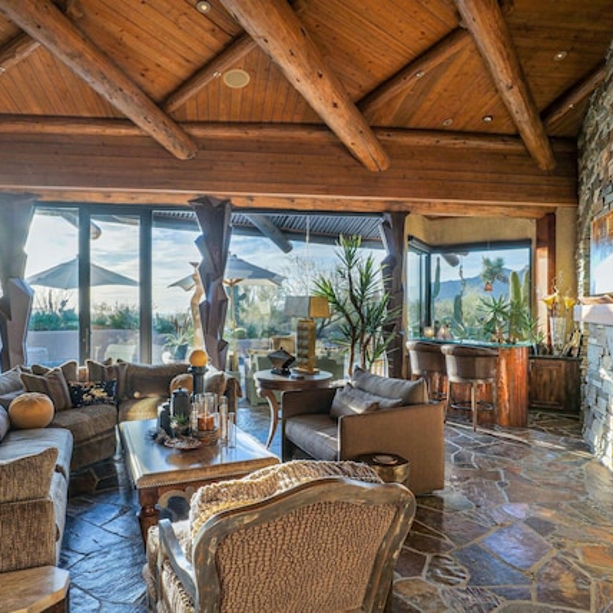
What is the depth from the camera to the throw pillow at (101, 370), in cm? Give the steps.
Edges: (86, 370), (116, 370)
True span across the line of sight ≈ 31.1 cm
Span in the image = 116 - 86 = 30 px
Focal length ≈ 470 px
Distance from the camera = focal length · true span / span in the image = 470 · 31.1 / 30 = 487.2 cm
